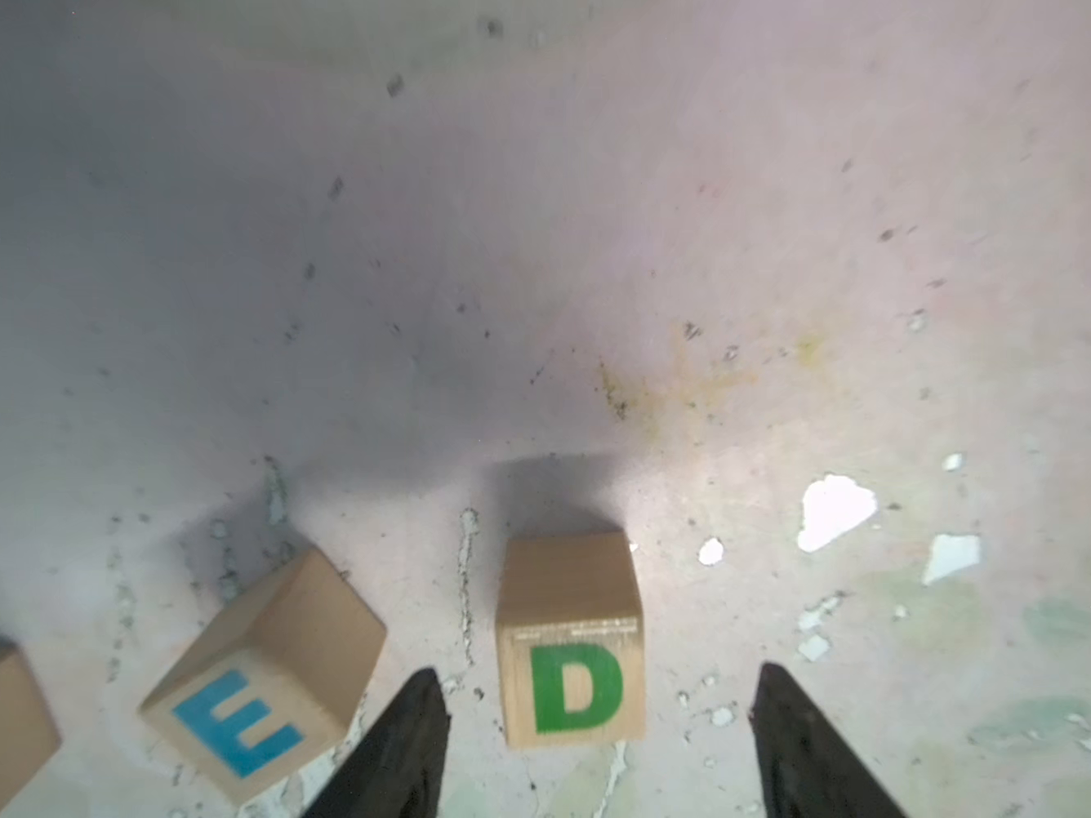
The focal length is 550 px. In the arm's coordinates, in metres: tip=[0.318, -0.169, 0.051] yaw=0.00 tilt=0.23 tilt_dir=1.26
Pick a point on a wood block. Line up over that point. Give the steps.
Wood block: pixel (568, 622)
Where the gripper would land: (593, 628)
Gap right in the image ≈ -0.005 m
Gap up in the image ≈ 0.001 m
Image right, in the arm's axes = (cos(yaw), sin(yaw)) = (cos(0.00), sin(0.00)) = (1.000, 0.000)
Image up, in the arm's axes = (-sin(yaw), cos(yaw)) = (0.000, 1.000)
Move = gap right × image right + gap up × image up = -0.005 × (1.000, 0.000) + 0.001 × (0.000, 1.000) = (-0.005, 0.001) m
Target = tip + move = (0.318, -0.169) + (-0.005, 0.001) = (0.313, -0.168) m
Length of the move = √((-0.005)² + 0.001²) = 0.005 m
Lined up to begin with (within 0.02 m)? 0.005 < 0.02, so yes
